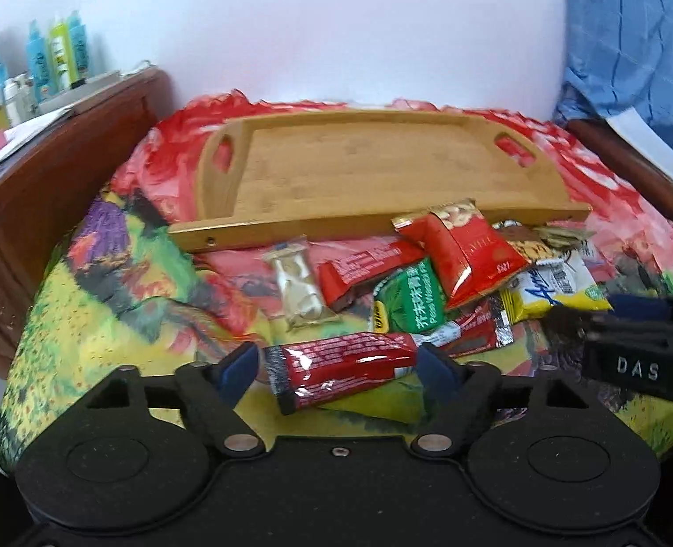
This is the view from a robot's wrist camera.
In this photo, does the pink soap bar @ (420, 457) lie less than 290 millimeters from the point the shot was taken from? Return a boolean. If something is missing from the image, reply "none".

none

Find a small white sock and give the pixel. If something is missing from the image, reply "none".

none

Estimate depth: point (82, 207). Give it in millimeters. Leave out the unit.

350

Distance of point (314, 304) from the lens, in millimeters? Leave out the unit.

195

